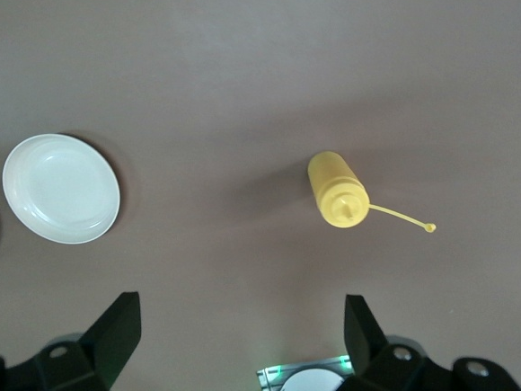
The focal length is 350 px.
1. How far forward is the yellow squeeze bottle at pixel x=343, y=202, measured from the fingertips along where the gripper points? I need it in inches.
about 10 inches
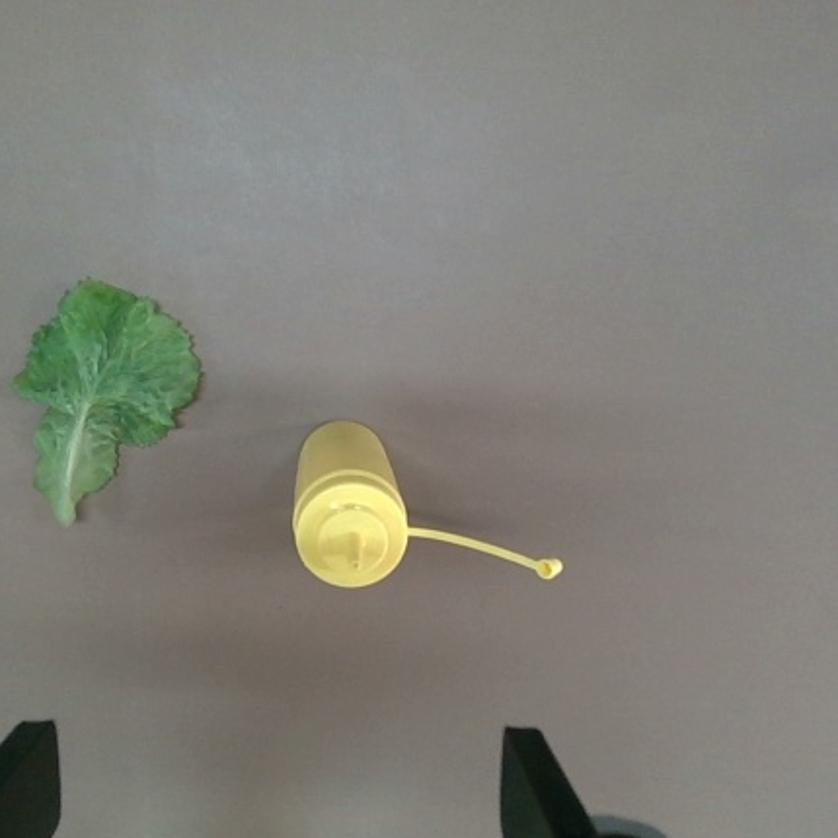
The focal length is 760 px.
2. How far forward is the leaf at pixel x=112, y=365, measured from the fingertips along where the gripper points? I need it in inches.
about 15 inches
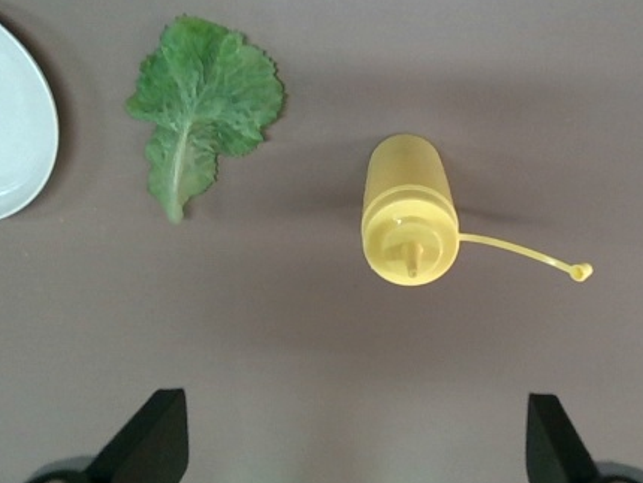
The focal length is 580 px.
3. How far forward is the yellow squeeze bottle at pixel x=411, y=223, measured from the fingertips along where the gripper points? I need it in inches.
about 8 inches
